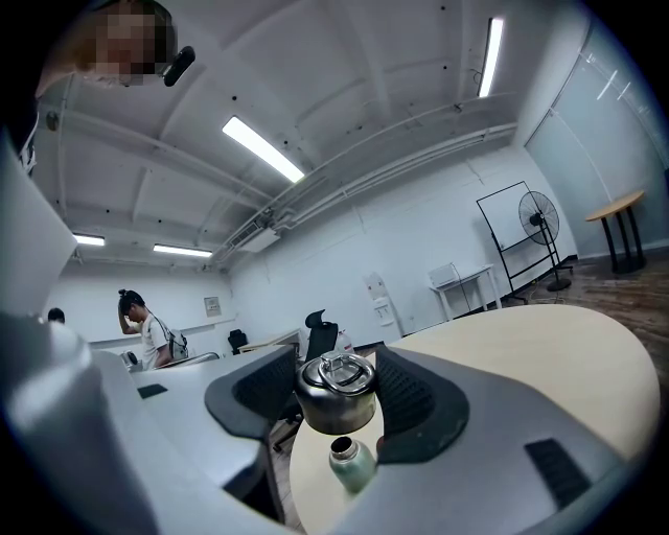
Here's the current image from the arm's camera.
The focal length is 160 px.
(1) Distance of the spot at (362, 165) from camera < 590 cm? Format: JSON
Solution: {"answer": true}
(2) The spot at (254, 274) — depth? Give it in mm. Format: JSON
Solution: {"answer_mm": 3808}
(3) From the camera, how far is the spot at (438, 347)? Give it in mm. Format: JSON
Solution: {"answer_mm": 559}
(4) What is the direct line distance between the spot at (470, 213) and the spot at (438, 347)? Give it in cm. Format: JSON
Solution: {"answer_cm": 274.4}
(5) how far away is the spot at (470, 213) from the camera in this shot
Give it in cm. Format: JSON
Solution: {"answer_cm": 213.1}
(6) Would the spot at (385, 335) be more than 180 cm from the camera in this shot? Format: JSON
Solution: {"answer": true}
